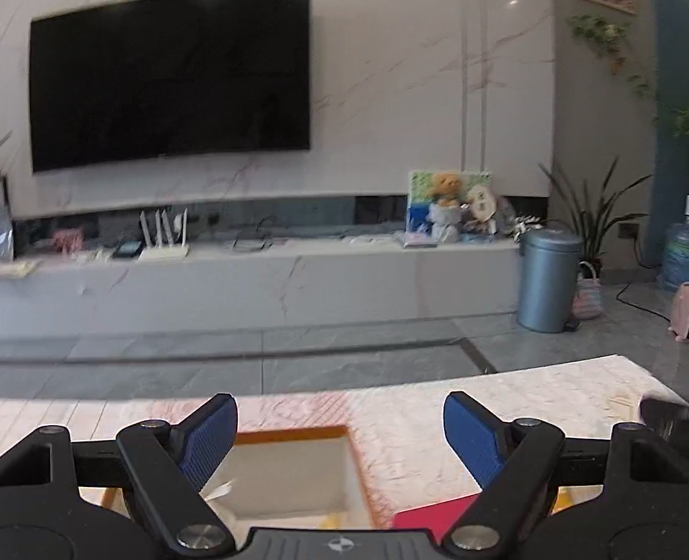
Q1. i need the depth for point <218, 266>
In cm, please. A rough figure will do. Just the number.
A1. 167

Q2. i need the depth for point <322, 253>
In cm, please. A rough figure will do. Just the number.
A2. 173

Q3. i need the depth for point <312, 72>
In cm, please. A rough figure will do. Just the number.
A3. 172

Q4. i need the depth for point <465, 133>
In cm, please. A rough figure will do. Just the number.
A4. 190

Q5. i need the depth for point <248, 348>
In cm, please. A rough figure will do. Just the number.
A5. 163

